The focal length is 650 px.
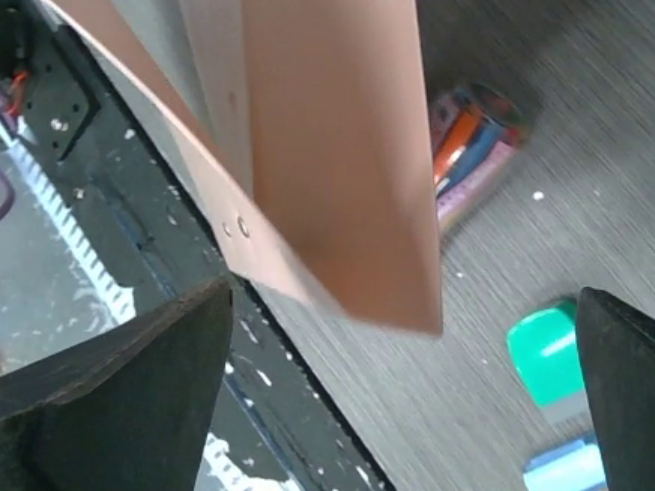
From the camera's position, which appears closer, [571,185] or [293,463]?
[571,185]

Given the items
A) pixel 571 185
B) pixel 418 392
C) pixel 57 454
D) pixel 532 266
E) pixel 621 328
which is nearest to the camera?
pixel 57 454

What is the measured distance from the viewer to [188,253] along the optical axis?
0.471m

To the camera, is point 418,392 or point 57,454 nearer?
point 57,454

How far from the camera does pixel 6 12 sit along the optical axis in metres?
0.504

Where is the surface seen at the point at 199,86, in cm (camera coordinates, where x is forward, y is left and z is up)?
(42.5, 8.0, 10.2)

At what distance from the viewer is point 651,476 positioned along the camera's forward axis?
9.8 centimetres

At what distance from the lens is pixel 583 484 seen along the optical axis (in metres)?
0.317

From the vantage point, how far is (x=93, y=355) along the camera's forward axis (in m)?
0.104

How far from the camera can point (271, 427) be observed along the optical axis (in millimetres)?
457

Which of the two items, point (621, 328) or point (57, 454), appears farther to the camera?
point (621, 328)

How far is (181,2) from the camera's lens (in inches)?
16.51

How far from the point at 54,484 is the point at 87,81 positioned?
18.13 inches

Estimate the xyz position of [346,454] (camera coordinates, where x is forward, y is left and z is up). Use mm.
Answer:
(424, -14, -134)

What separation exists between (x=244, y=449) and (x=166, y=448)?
375 mm

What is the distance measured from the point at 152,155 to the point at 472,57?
251 millimetres

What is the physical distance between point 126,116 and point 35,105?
0.093 metres

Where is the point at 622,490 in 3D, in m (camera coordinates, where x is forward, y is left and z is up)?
(0.112, -0.053, -0.044)

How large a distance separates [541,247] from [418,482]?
17.1 cm

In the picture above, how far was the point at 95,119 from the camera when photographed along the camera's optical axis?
0.500 metres

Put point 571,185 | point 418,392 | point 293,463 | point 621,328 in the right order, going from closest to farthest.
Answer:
point 621,328
point 571,185
point 418,392
point 293,463

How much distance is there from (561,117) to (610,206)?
4.9 centimetres

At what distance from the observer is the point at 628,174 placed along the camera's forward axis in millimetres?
285
